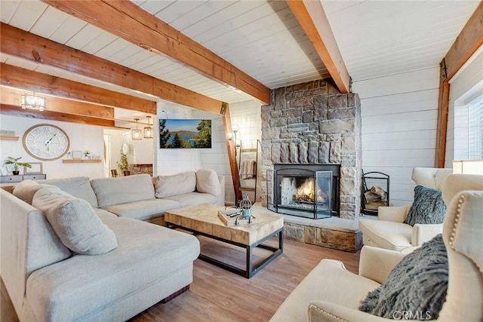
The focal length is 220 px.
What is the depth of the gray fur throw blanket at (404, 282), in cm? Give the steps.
Endpoints: (363, 312), (442, 234)
Actual size ≈ 38.1 cm
Size in pixels = √((442 - 363)² + (312 - 234)²) = 111 px
Distance = focal length × actual size / size in pixels = 220 × 38.1 / 111 = 75.5 cm
